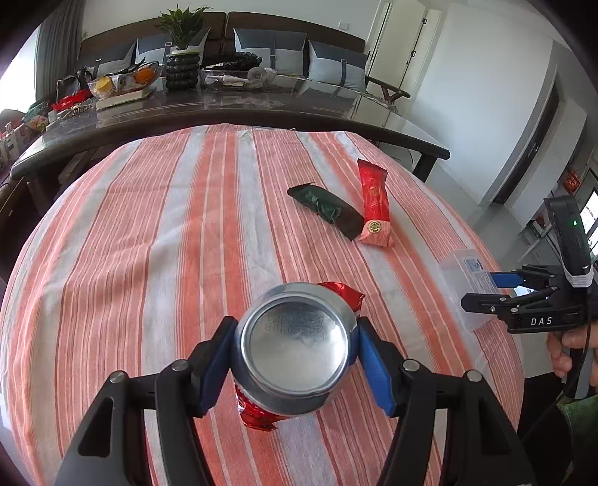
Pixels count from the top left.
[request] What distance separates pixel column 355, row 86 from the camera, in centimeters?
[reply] Roughly 153.2 cm from the viewpoint.
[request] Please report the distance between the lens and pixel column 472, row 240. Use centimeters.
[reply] I'd estimate 28.5 cm.
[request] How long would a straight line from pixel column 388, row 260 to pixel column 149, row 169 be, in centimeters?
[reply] About 30.6 cm.
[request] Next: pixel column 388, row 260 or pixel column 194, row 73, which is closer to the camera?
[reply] Looks like pixel column 388, row 260.
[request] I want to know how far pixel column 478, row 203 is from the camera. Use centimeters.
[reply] 172.7 cm, roughly.
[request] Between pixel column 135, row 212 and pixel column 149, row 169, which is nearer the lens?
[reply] Should be pixel column 135, row 212.
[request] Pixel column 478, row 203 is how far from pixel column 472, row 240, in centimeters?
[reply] Looks like 220.2 cm.
